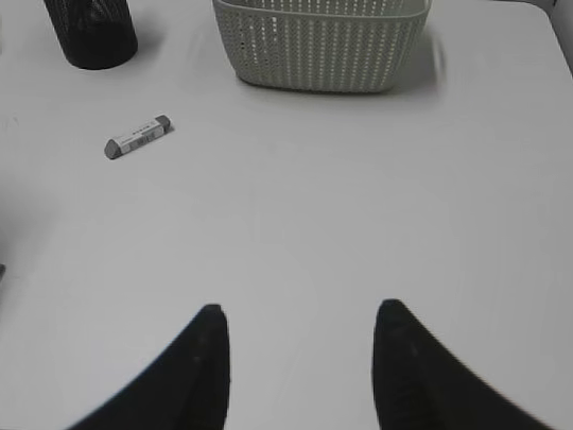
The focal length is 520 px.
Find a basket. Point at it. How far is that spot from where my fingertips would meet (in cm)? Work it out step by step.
Where the fingertips would meet: at (304, 344), depth: about 12.1 cm
Basket: at (301, 45), depth: about 49.2 cm
Forward = object depth - fingertip depth = 49.2 - 12.1 = 37.1 cm
Right of the fingertips: about -0.6 cm
Down from the fingertips: about -20.5 cm
Total distance = sqrt(forward^2 + right^2 + down^2) = sqrt(37.1^2 + (-0.6)^2 + (-20.5)^2) = 42.4 cm
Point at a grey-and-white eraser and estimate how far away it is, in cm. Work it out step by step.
Pixel: (120, 145)
Opposite edges: (105, 152), (170, 122)
Size in the image = sqrt((170 - 105)^2 + (152 - 122)^2) = 72 px
Real size: about 6.5 cm
Depth = focal length * real size / size in the image = 520 * 6.5 / 72 = 46.9 cm
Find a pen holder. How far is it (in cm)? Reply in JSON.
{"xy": [93, 29], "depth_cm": 52.7}
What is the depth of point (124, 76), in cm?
54.6
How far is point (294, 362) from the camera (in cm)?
35.2
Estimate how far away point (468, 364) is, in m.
0.36
